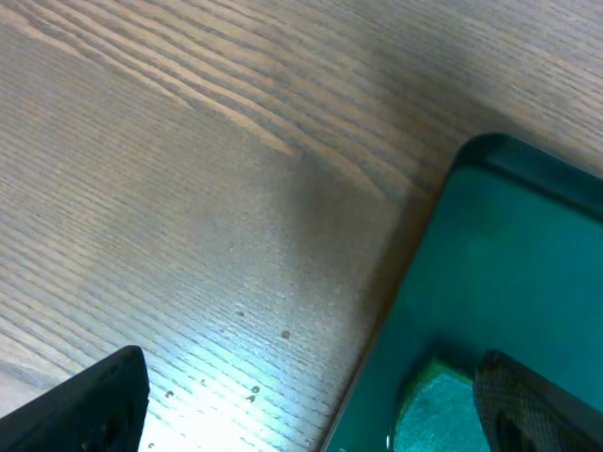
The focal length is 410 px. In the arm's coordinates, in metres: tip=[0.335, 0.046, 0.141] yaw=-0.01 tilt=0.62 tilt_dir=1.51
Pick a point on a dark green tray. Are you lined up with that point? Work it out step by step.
Dark green tray: at (555, 278)
Spot straight below the gripper: (300, 324)
Gap right in the picture ≈ 0.156 m
Gap up in the picture ≈ 0.030 m
Picture right, in the arm's axes = (cos(yaw), sin(yaw)) = (cos(-0.01), sin(-0.01)) = (1.000, -0.010)
Picture up, in the arm's axes = (-sin(yaw), cos(yaw)) = (0.010, 1.000)
Move = gap right · picture right + gap up · picture up = 0.156 · (1.000, -0.010) + 0.030 · (0.010, 1.000) = (0.156, 0.028) m
Target = tip + move = (0.335, 0.046) + (0.156, 0.028) = (0.491, 0.074) m
Length of the move = √(0.156² + 0.028²) = 0.158 m
Lined up (within 0.02 m)? 0.158 ≥ 0.02, so no
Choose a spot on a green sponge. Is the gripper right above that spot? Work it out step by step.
Green sponge: at (439, 426)
Spot straight below the gripper: (300, 324)
Gap right in the picture ≈ 0.071 m
Gap up in the picture ≈ -0.048 m
Picture right, in the arm's axes = (cos(yaw), sin(yaw)) = (cos(-0.01), sin(-0.01)) = (1.000, -0.010)
Picture up, in the arm's axes = (-sin(yaw), cos(yaw)) = (0.010, 1.000)
Move = gap right · picture right + gap up · picture up = 0.071 · (1.000, -0.010) + (-0.048) · (0.010, 1.000) = (0.071, -0.049) m
Target = tip + move = (0.335, 0.046) + (0.071, -0.049) = (0.406, -0.003) m
Length of the move = √(0.071² + (-0.049)²) = 0.086 m
Lined up (within 0.02 m)? 0.086 ≥ 0.02, so no
